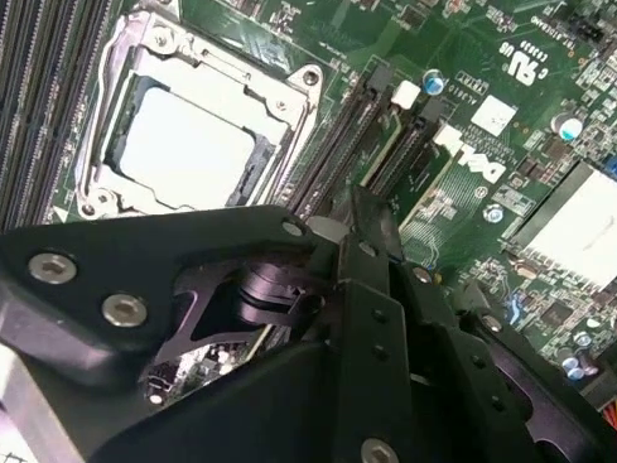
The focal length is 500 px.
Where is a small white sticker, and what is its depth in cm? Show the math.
Position in the image: (495, 115)
Endpoints: (479, 106), (507, 124)
Span in pixels = sqrt((507 - 479)^2 + (124 - 106)^2) = 33 px
True span: about 1.3 cm
Distance from the camera = focal length * true span / span in pixels = 500 * 1.3 / 33 = 19.7 cm
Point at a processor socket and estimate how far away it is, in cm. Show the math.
Position in the image: (194, 130)
Endpoints: (98, 83), (280, 187)
Span in pixels = sqrt((280 - 98)^2 + (187 - 83)^2) = 210 px
True span: about 7.6 cm
Distance from the camera = focal length * true span / span in pixels = 500 * 7.6 / 210 = 18.1 cm
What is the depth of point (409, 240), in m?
0.217
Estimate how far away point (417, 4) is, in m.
0.168
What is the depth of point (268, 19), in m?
0.171
